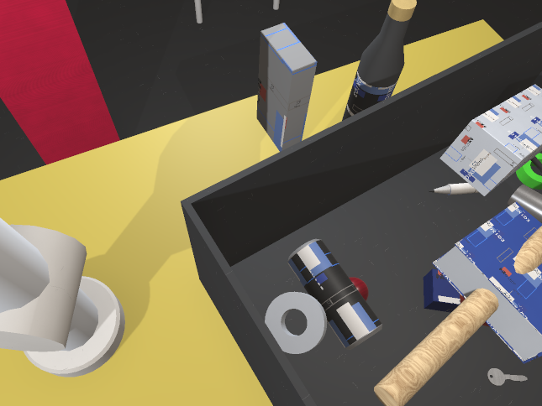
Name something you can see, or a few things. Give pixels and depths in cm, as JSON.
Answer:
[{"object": "box", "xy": [507, 137], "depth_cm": 55.7}, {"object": "key", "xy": [502, 377], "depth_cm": 57.1}]

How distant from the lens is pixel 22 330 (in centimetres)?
37.9

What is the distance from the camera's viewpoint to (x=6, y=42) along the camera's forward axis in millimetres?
1170

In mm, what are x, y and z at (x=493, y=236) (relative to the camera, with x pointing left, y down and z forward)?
(-222, 34, 460)

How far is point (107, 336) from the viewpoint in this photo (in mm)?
536

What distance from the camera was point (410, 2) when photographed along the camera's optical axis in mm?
565

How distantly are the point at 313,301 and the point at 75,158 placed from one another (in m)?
0.440

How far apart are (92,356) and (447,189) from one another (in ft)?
1.796

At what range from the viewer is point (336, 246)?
0.650 m

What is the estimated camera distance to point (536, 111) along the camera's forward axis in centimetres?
62.5

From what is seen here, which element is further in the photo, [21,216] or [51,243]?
[21,216]

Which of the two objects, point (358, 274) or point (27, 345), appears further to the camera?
point (358, 274)

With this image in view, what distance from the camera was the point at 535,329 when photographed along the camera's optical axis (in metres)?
0.400

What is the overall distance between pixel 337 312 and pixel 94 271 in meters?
0.336

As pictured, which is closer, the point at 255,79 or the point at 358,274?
the point at 358,274

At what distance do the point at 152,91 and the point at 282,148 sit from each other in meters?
1.380

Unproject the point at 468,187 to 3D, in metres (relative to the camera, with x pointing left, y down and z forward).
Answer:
(-0.296, -0.023, 0.693)

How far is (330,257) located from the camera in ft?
1.837
